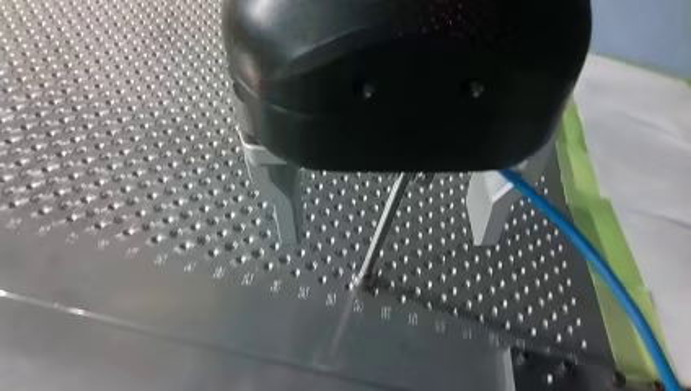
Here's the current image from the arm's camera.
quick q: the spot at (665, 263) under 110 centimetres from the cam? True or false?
true
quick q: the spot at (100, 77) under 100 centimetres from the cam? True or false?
true
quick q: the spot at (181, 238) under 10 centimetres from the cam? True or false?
false
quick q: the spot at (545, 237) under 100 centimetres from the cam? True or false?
true
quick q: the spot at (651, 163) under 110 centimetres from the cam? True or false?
true
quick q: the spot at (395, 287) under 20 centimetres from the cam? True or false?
false
